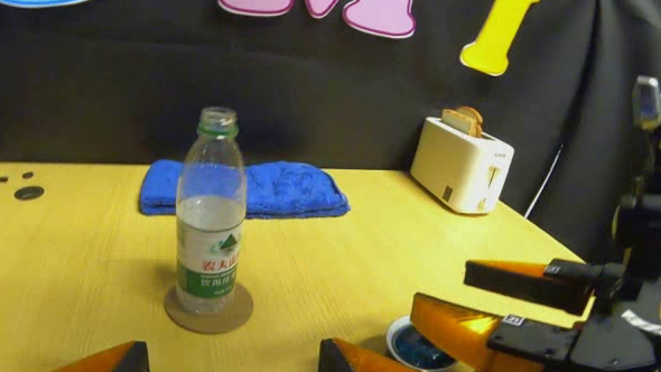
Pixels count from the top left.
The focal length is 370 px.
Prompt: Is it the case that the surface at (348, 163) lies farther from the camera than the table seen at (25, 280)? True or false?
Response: True.

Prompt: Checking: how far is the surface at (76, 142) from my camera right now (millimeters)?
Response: Maybe 476 millimeters.

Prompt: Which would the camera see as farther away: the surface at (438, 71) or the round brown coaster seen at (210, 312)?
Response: The surface at (438, 71), by depth.

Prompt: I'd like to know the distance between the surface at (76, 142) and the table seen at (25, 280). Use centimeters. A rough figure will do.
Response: It's about 30 centimeters.

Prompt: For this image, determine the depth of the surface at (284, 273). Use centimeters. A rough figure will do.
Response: Roughly 41 centimeters from the viewpoint.

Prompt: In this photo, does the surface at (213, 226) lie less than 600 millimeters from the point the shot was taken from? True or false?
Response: True.

